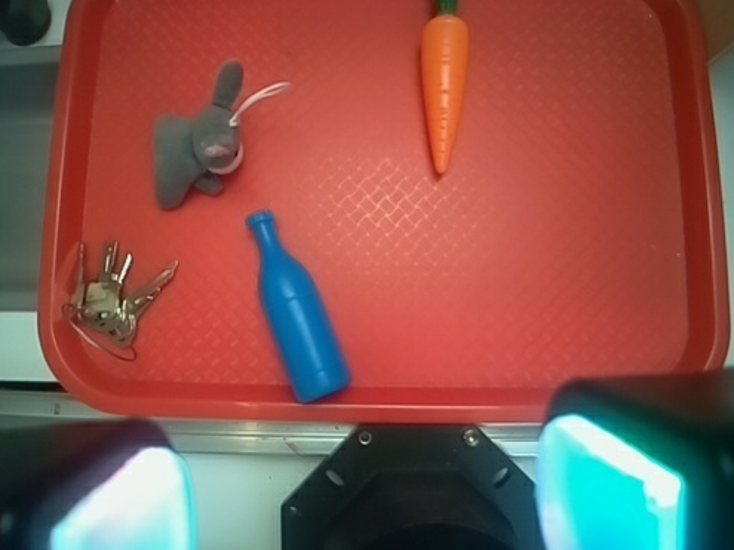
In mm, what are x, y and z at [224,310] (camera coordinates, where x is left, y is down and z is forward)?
(84, 21, 289)

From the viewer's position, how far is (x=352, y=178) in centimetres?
29.7

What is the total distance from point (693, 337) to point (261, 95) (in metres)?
0.30

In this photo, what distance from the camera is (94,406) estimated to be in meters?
0.27

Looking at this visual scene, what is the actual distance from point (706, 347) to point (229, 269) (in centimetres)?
28.9

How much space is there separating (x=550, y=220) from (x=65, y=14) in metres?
0.34

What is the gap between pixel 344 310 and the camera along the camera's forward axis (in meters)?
0.29

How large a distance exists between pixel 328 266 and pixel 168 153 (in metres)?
0.11

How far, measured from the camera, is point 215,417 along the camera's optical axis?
0.28 m

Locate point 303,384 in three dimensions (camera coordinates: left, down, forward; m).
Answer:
(0.034, 0.059, 0.263)

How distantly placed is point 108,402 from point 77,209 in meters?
0.12

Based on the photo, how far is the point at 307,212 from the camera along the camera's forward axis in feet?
0.97

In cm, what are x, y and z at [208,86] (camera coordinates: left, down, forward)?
(9.9, -11.8, 30.2)

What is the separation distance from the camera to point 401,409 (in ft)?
0.89

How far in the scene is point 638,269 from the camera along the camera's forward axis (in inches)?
11.54

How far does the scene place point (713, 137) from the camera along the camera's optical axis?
290mm

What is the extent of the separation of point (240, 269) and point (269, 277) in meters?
0.03

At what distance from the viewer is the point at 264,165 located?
298mm
